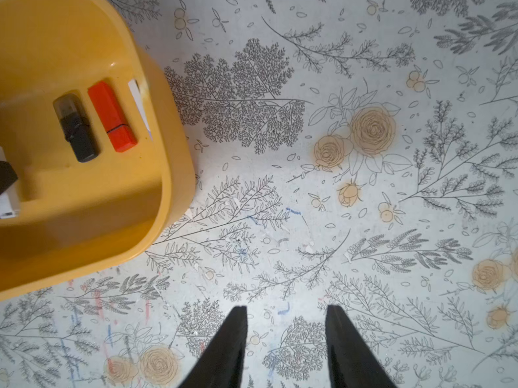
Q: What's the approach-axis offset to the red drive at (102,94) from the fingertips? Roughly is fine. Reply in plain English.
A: Approximately 0.14 metres.
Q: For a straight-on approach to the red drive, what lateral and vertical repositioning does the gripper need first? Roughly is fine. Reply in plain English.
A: 0.16 metres to the left and 0.07 metres up in the gripper's frame.
